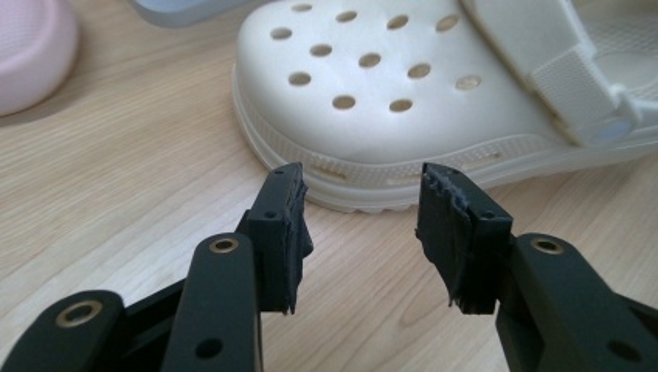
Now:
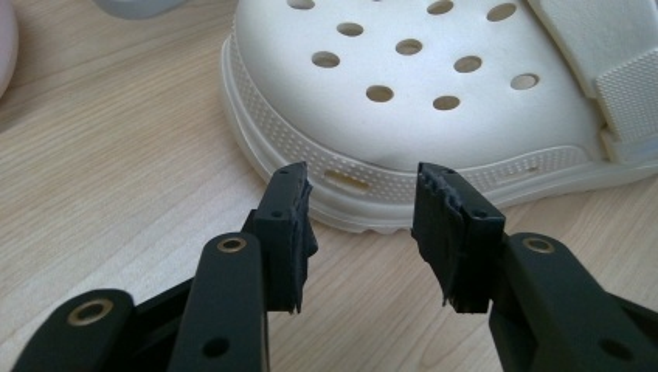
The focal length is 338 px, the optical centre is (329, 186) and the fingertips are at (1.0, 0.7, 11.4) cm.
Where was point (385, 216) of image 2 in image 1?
[370, 199]
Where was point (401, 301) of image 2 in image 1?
[386, 268]
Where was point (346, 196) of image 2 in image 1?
[331, 184]
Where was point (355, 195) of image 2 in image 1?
[337, 183]
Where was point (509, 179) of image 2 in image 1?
[474, 165]
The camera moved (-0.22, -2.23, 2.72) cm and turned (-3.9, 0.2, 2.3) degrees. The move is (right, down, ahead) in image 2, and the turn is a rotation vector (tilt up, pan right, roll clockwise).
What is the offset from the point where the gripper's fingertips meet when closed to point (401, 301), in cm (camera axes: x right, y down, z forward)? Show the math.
In image 1: (386, 268)
Lens distortion: small
Without the rotation = (386, 268) rotated by (3.9, -0.2, -2.3) degrees = (387, 242)
Parallax in y = 242 - 301 = -59 px
Pixels from centre = 242 - 186 = 56 px
Depth = (focal length * move down - pixels from centre * move ahead) / parallax = (338 * (-2.23) - 56 * 2.72) / (-59) = (-753.74 - 152.32) / (-59) = -906.06 / (-59) = 15.4 cm
Right of the camera = (x - centre x) * depth / focal length = (401 - 329) * 15.4 / 338 = 3.3 cm
Down from the camera = (y - centre y) * depth / focal length = (301 - 186) * 15.4 / 338 = 5.2 cm
From the fingertips = (right, down, depth) - fingertips = (3.3, 5.2, 15.4) - (1.0, 0.7, 11.4) = (2.3, 4.5, 4.0) cm
If I closed now, would that point be between the fingertips? no
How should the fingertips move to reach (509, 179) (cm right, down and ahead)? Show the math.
In image 1: (474, 165)
Lens distortion: small
Without the rotation = (474, 165) rotated by (3.9, -0.2, -2.3) degrees = (472, 136)
Parallax in y = 136 - 179 = -43 px
Pixels from centre = 136 - 186 = -50 px
Depth = (focal length * move down - pixels from centre * move ahead) / parallax = (338 * (-2.23) - (-50) * 2.72) / (-43) = (-753.74 - (-136)) / (-43) = -617.74 / (-43) = 14.4 cm
Right of the camera = (x - centre x) * depth / focal length = (509 - 329) * 14.4 / 338 = 7.7 cm
Down from the camera = (y - centre y) * depth / focal length = (179 - 186) * 14.4 / 338 = -0.3 cm
From the fingertips = (right, down, depth) - fingertips = (7.7, -0.3, 14.4) - (1.0, 0.7, 11.4) = (6.7, -1.0, 3.0) cm
If I closed now, would that point be between the fingertips? no
